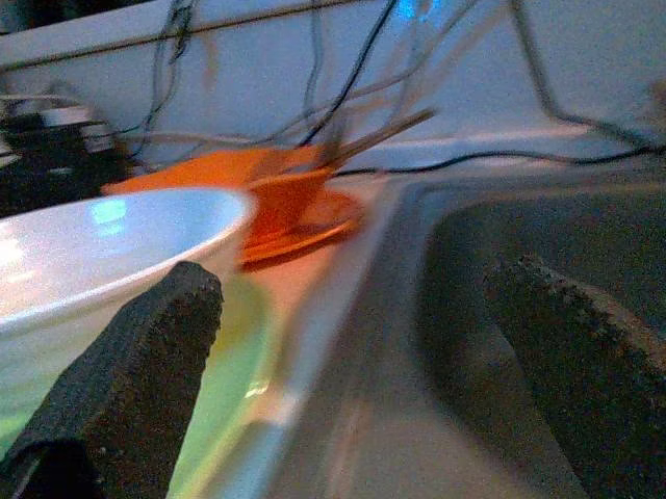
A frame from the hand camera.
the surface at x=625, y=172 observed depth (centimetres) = 38.8
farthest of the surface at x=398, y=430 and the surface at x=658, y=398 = surface at x=398, y=430
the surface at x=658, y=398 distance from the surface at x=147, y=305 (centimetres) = 8.2
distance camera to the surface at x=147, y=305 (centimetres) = 7.7
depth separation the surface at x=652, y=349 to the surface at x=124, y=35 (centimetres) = 46.1
